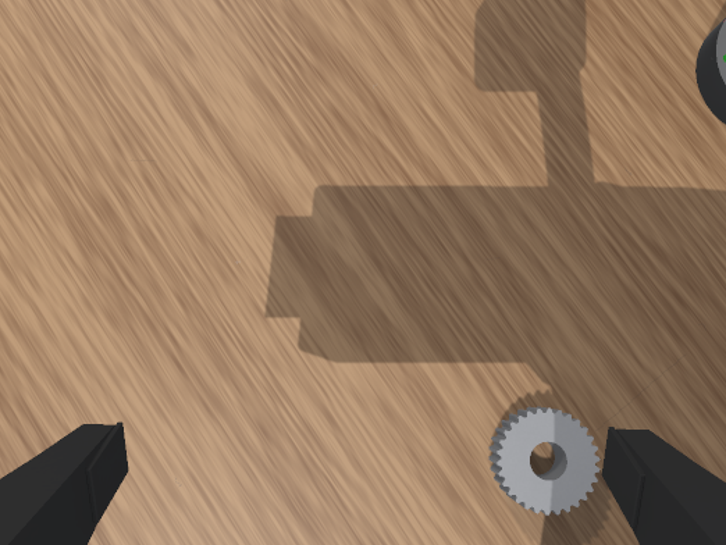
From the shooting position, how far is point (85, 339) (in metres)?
0.238

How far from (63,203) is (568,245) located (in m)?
0.191

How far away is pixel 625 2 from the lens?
26.3 centimetres

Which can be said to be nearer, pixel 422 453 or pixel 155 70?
pixel 422 453

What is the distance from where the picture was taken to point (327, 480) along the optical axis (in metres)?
0.231

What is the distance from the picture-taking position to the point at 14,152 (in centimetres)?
24.9

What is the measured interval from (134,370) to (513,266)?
145 mm

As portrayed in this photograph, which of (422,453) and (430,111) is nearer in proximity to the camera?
(422,453)

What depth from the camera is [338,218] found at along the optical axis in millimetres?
247

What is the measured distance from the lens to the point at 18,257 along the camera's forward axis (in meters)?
0.242

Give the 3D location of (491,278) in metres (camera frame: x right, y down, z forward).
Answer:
(0.048, 0.002, 0.244)

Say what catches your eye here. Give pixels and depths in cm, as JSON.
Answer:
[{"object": "gear", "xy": [563, 470], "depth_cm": 22.1}]

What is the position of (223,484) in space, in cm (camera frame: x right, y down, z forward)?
(-4.9, 7.5, 23.0)

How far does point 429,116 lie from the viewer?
10.00 inches

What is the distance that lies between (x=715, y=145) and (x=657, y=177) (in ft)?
0.090

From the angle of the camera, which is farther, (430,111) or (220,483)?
(430,111)

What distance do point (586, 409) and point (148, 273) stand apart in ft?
0.553

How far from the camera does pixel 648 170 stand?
0.252m
